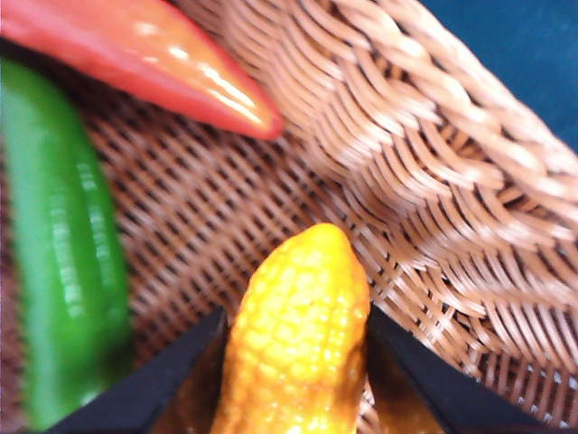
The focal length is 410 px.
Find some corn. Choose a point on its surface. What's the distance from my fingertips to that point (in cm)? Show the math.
Where the fingertips would meet: at (299, 316), depth ~ 12.3 cm
Corn: at (293, 370), depth ~ 8.8 cm
Forward = object depth - fingertip depth = 8.8 - 12.3 = -3.5 cm
Right of the fingertips ~ -0.1 cm
Down from the fingertips ~ 0.3 cm
Straight-line distance = sqrt(forward**2 + right**2 + down**2) = sqrt((-3.5)**2 + (-0.1)**2 + 0.3**2) = 3.5 cm
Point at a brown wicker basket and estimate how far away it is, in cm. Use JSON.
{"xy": [406, 148], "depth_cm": 11.1}
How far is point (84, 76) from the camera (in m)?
0.145
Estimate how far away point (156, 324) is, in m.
0.152
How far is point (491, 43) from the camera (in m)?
0.148
